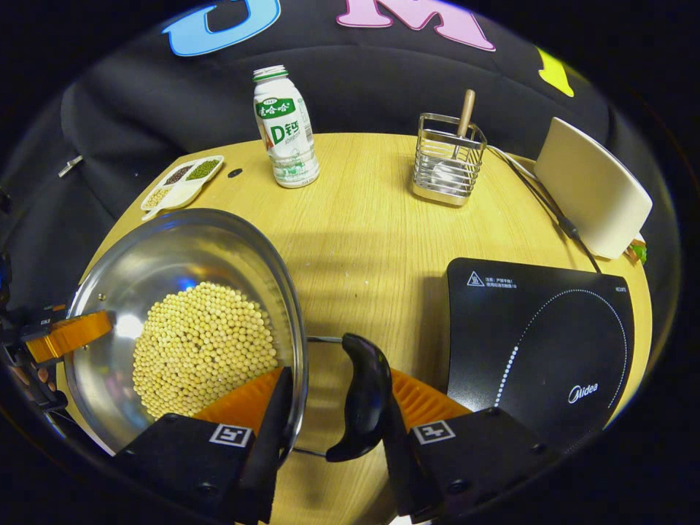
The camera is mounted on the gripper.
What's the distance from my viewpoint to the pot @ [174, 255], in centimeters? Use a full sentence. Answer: The picture puts the pot @ [174, 255] at a depth of 18.5 cm.
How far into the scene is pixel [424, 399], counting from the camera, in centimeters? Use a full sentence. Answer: The camera's distance to pixel [424, 399] comes out to 9.2 cm.
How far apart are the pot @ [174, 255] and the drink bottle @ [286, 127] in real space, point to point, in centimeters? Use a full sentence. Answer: The direct distance between the pot @ [174, 255] and the drink bottle @ [286, 127] works out to 20.6 cm.
